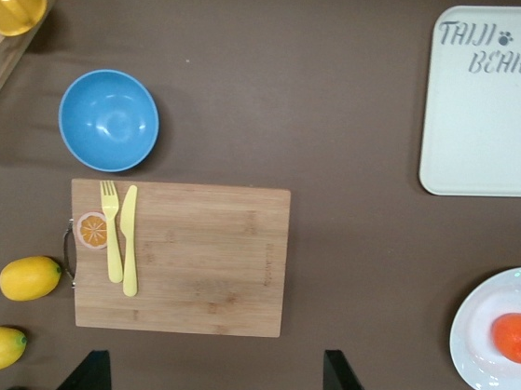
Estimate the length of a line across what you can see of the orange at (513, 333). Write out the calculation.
Physical size ≈ 7.3 cm
Opposite edges: (513, 313), (513, 361)
Size in the image = 361 − 313 = 48 px
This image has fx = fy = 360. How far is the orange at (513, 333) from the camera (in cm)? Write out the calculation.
Distance from the camera = focal length × physical size / size in the image = 360 × 7.3 / 48 = 54.8 cm
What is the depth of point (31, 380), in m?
0.604
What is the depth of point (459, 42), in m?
0.516
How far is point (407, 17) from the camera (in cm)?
51.1
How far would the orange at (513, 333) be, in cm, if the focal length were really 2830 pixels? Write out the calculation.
Distance from the camera = focal length × physical size / size in the image = 2830 × 7.3 / 48 = 430.4 cm
